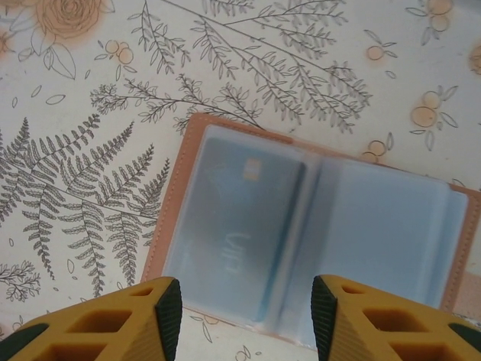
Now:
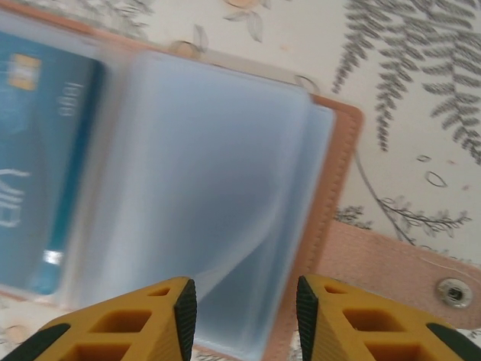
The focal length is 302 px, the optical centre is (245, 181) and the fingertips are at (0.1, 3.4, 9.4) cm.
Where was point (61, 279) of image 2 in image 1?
[268, 311]
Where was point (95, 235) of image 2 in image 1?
[297, 280]
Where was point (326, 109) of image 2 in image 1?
[461, 194]
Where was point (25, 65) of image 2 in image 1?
[251, 165]
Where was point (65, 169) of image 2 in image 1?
[279, 234]
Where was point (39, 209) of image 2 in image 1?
[258, 262]
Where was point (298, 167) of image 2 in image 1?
[442, 235]
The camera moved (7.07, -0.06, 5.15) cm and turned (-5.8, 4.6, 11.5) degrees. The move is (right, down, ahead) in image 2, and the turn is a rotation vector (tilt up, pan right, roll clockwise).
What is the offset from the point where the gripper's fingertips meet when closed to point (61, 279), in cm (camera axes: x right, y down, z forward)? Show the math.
Match in image 1: (268, 311)
Lens distortion: small
With the camera's turn undone = (268, 311) rotated by (5.8, -4.6, -11.5) degrees = (265, 271)
Disparity in x = 265 - 61 = 204 px
Pixels from centre = 265 - 245 = 20 px
Depth = (focal length × move right - pixels from centre × move ahead) / disparity = (302 × 7.07 - 20 × 5.15) / 204 = (2135.14 - 103) / 204 = 2032.14 / 204 = 10.0 cm
Right of the camera = (x - centre x) × depth / focal length = (61 - 245) × 10.0 / 302 = -6.1 cm
Down from the camera = (y - centre y) × depth / focal length = (279 - 181) × 10.0 / 302 = 3.2 cm
From the fingertips = (right, down, depth) - fingertips = (-6.1, 3.2, 10.0) - (0.1, 3.4, 9.4) = (-6.2, -0.2, 0.6) cm
Would closing now pinch that exact spot? no
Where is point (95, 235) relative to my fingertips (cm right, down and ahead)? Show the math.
Match in image 1: (297, 280)
Lens distortion: small
With the camera's turn undone = (297, 280) rotated by (5.8, -4.6, -11.5) degrees = (286, 237)
Disparity in x = 286 - 95 = 191 px
Pixels from centre = 286 - 245 = 41 px
Depth = (focal length × move right - pixels from centre × move ahead) / disparity = (302 × 7.07 - 41 × 5.15) / 191 = (2135.14 - 211.15) / 191 = 1923.99 / 191 = 10.1 cm
Right of the camera = (x - centre x) × depth / focal length = (95 - 245) × 10.1 / 302 = -5.0 cm
Down from the camera = (y - centre y) × depth / focal length = (235 - 181) × 10.1 / 302 = 1.8 cm
From the fingertips = (right, down, depth) - fingertips = (-5.0, 1.8, 10.1) - (0.1, 3.4, 9.4) = (-5.1, -1.6, 0.7) cm
Would closing now pinch that exact spot? no
